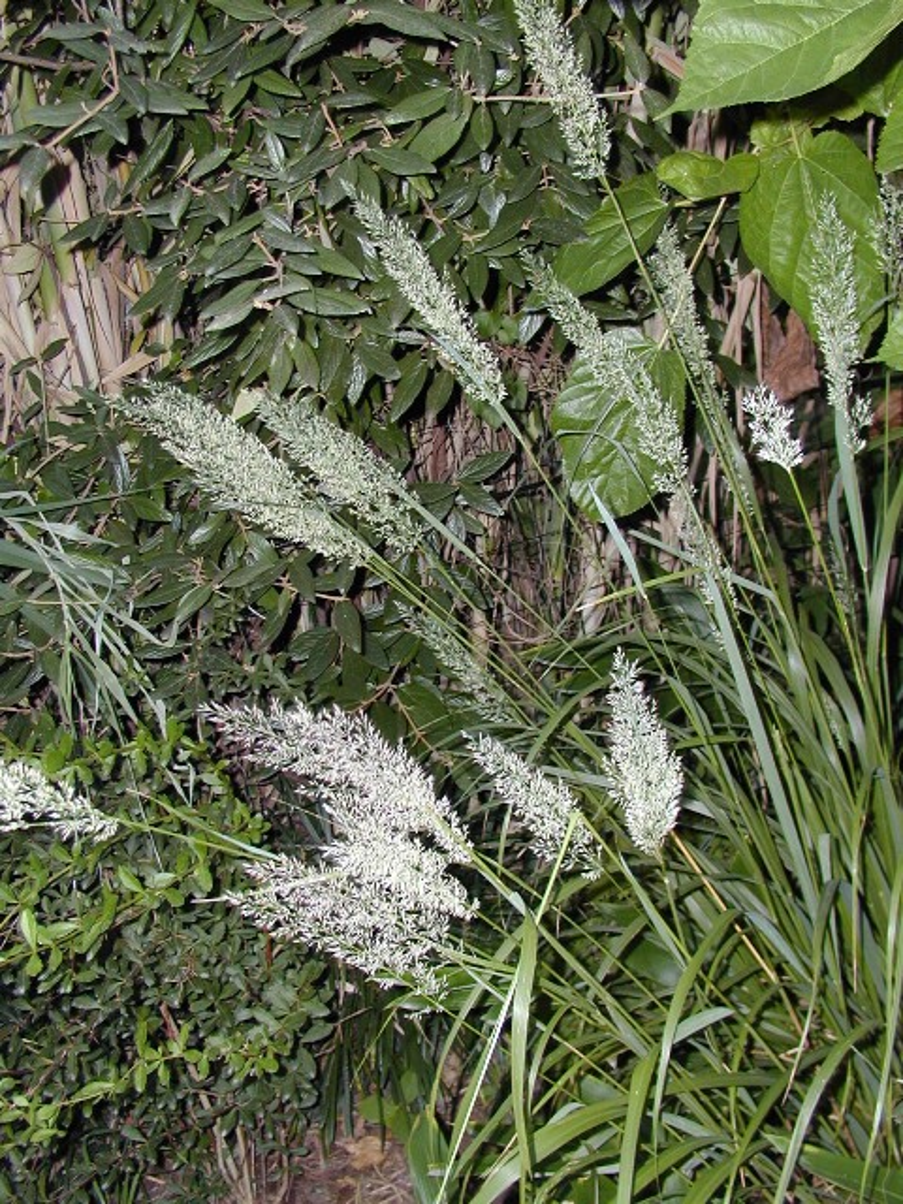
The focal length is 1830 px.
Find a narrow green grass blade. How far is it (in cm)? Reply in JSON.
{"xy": [523, 1043], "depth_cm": 120.8}
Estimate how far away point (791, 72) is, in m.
0.970
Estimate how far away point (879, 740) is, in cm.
152.1
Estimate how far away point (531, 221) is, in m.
1.736
